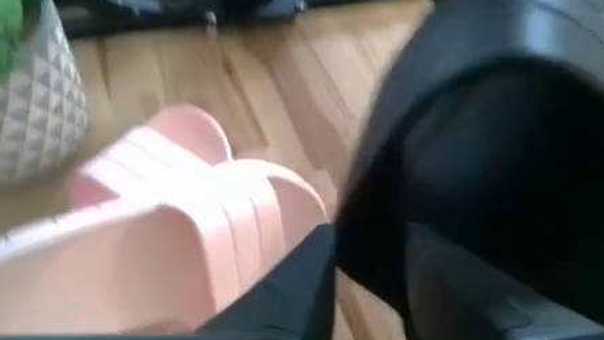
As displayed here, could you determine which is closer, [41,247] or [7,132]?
[41,247]

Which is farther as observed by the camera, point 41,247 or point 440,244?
point 41,247

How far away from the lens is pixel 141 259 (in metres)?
0.30

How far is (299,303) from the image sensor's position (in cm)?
6.6

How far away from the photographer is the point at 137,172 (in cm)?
34.4

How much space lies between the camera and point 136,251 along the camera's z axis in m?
0.29

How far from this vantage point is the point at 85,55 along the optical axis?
0.46 meters

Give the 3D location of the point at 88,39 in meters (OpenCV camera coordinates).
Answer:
(-0.221, -0.136, 0.473)

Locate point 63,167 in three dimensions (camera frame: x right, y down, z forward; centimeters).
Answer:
(-20.5, -0.2, 39.6)

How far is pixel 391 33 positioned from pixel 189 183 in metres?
0.36

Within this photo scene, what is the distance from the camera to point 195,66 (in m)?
0.48

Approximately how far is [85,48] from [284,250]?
1.013 feet

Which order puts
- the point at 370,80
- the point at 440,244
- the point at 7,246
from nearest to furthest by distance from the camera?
1. the point at 440,244
2. the point at 7,246
3. the point at 370,80

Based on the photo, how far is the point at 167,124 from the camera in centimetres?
40.6

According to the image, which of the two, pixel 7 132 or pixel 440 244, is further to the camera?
pixel 7 132

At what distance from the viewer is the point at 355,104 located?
489 millimetres

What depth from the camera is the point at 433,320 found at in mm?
82

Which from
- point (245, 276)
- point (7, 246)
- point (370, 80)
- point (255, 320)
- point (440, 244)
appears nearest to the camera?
point (255, 320)

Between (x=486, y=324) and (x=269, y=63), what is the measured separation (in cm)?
46.4

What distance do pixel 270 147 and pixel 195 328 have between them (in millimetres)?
186

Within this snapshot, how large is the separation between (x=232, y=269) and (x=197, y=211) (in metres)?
0.05

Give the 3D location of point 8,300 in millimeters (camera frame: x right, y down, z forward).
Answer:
(-164, 73, 260)

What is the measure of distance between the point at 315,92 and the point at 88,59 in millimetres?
234
